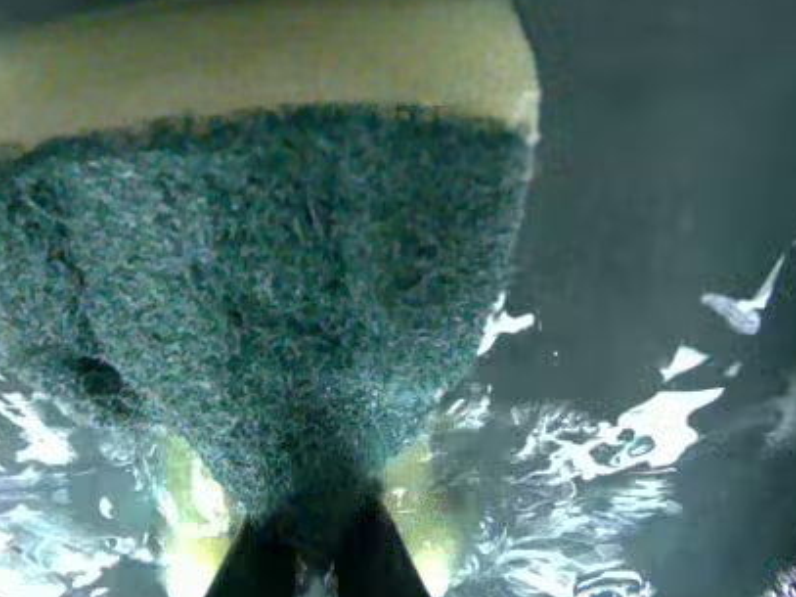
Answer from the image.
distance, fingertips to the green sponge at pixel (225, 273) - 5 centimeters
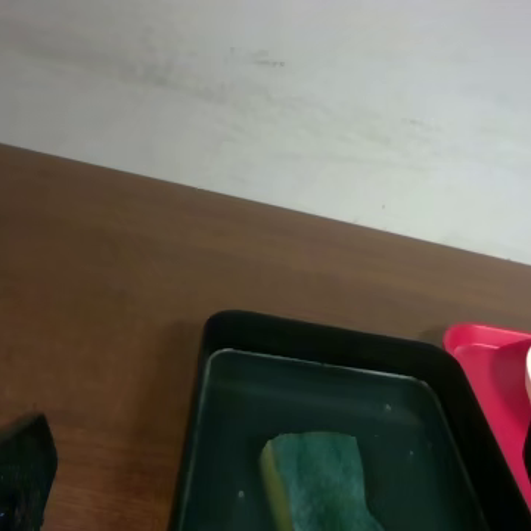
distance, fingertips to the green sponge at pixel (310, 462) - 19 centimeters
